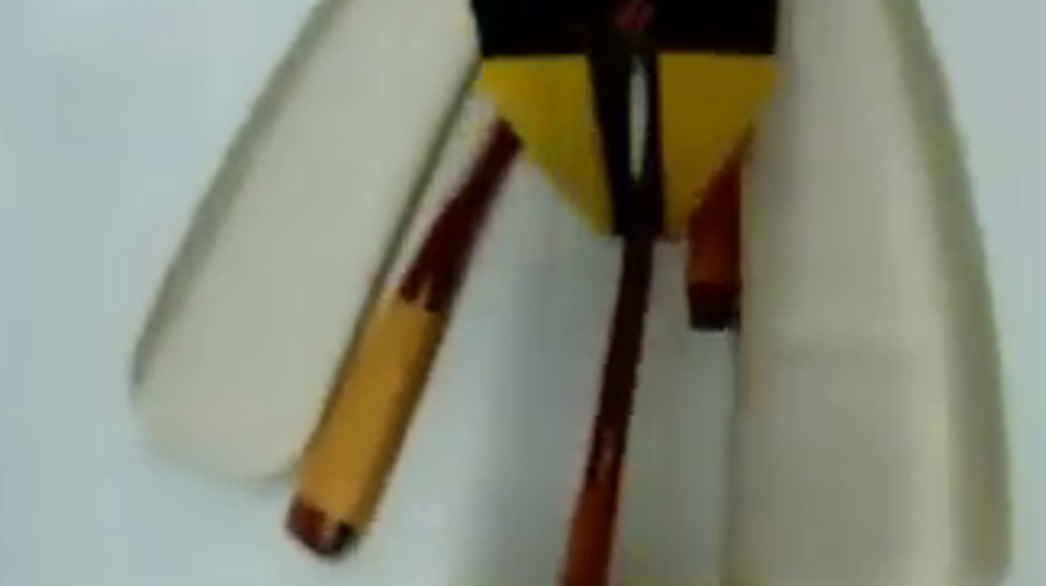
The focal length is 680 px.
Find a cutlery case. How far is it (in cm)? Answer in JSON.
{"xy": [288, 233], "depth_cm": 14.9}
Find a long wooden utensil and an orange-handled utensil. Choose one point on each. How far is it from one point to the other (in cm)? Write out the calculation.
Long wooden utensil: pixel (603, 410), depth ≈ 12.9 cm
Orange-handled utensil: pixel (374, 384), depth ≈ 13.0 cm
Gap across the image ≈ 4.6 cm
Depth gap = 13.0 - 12.9 = 0.1 cm
Distance = sqrt(gap across the image^2 + depth gap^2) = sqrt(4.6^2 + 0.1^2) = 4.6 cm
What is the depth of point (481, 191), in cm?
14.8
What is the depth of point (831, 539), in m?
0.122
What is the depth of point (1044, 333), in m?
0.136
